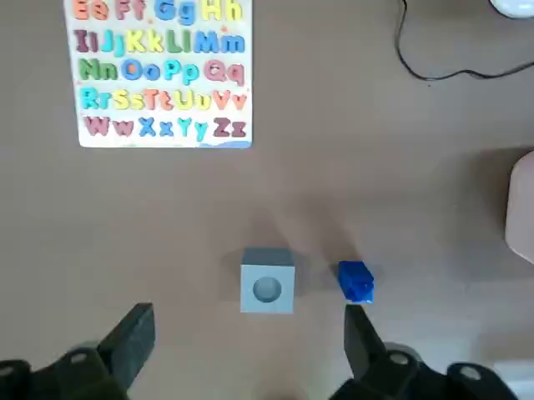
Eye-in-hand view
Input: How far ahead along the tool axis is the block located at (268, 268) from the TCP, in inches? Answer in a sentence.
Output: In the pointing direction, the distance still to close between the jaws and the block located at (268, 268) is 14.8 inches.
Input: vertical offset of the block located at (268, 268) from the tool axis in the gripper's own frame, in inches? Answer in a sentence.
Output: The TCP, moving up or down in the gripper's frame to center on the block located at (268, 268), needs to go 4.1 inches down.
